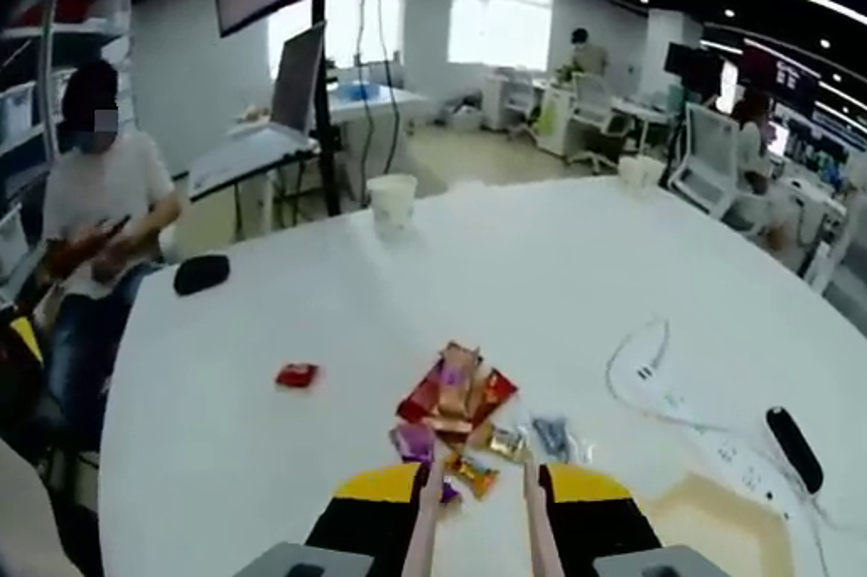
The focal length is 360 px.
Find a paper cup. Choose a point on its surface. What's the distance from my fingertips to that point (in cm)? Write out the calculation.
Where the fingertips would meet: pixel (512, 445), depth ≈ 12.8 cm
Paper cup: pixel (393, 193), depth ≈ 48.0 cm
Forward = object depth − fingertip depth = 48.0 − 12.8 = 35.2 cm
Right of the fingertips ≈ -13.7 cm
Down from the fingertips ≈ -20.6 cm
Total distance = √(forward² + right² + down²) = √(35.2² + (-13.7)² + (-20.6)²) = 43.0 cm
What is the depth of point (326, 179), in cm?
76.8
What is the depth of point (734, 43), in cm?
360.2
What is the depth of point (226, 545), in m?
0.172
